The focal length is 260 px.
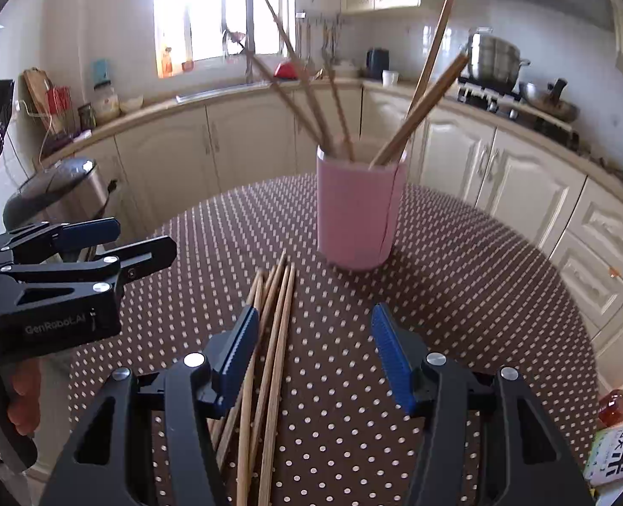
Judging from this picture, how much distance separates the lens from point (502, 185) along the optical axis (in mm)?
858

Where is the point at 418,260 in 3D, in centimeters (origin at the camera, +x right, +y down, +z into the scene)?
(12.5, 0.9, 29.1)

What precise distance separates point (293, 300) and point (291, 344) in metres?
0.050

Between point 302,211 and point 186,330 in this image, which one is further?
point 302,211

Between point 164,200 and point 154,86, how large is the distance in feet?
2.641

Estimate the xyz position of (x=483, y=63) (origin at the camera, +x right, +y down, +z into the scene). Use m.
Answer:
(0.781, -0.862, 0.759)

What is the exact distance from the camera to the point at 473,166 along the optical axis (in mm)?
958

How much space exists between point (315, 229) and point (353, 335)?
154 mm

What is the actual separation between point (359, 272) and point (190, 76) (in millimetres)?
1702

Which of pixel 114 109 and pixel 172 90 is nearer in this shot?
pixel 114 109

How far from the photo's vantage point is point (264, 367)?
0.197 m

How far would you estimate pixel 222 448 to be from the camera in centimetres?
14.1

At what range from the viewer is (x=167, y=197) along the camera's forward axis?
1133mm

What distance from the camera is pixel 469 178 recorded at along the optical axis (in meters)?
1.007

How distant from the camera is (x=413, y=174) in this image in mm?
1329

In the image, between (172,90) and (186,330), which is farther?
(172,90)

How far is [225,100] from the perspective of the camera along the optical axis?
1.017 m

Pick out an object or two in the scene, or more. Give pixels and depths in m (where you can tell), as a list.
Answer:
- loose chopsticks (271, 347): 0.210 m
- packet (614, 461)
- bottle (614, 405)
- cup (358, 211): 0.233 m
